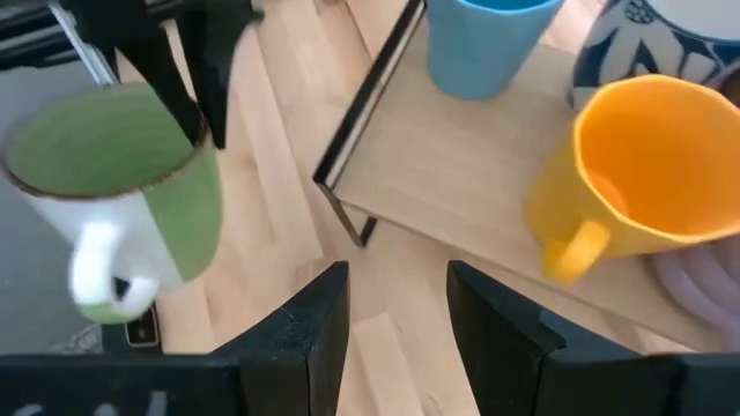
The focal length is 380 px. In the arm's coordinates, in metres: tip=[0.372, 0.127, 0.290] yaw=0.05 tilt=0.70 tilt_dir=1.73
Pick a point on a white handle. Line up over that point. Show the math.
White handle: at (100, 260)
Going straight down, the gripper lands at: (403, 323)
Error right in the image ≈ -0.128 m
Error up in the image ≈ 0.014 m
Image right, in the arm's axes = (cos(yaw), sin(yaw)) = (cos(0.05), sin(0.05)) = (0.999, 0.050)
Image up, in the arm's axes = (-sin(yaw), cos(yaw)) = (-0.050, 0.999)
Move = error right * image right + error up * image up = -0.128 * (0.999, 0.050) + 0.014 * (-0.050, 0.999) = (-0.129, 0.008) m
Goal = tip + move = (0.372, 0.127) + (-0.129, 0.008) = (0.243, 0.135) m
Distance to move = sqrt((-0.129)^2 + 0.008^2) = 0.129 m
Lined up already (within 0.02 m)? 0.129 >= 0.02, so no
